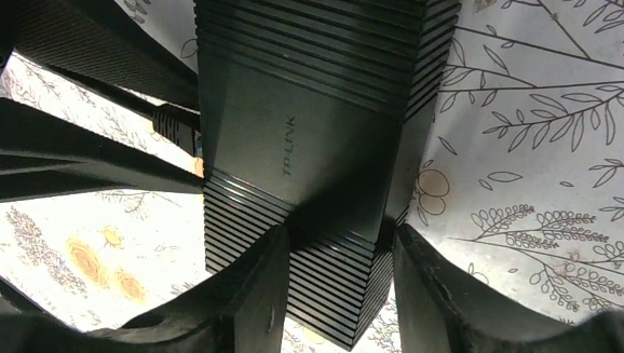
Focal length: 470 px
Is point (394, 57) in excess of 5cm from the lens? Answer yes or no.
Yes.
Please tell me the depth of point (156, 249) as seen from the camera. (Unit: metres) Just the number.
0.257
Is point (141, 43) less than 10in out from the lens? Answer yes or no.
Yes.
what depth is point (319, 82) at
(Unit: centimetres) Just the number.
11.7
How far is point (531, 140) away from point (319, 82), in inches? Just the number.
2.3
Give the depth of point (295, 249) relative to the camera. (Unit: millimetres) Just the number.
151
